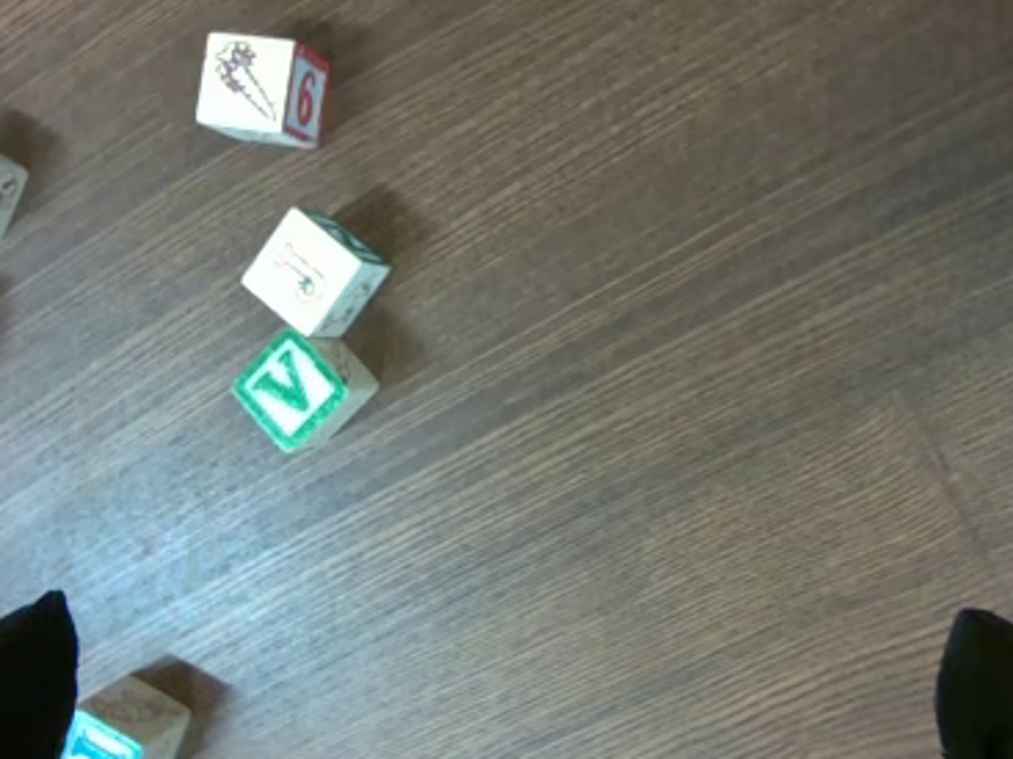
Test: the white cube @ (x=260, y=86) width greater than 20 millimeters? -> yes
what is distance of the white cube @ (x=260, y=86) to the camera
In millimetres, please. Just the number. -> 281
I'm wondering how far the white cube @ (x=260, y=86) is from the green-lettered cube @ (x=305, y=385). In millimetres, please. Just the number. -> 95
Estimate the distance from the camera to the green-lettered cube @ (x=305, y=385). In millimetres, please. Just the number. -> 279
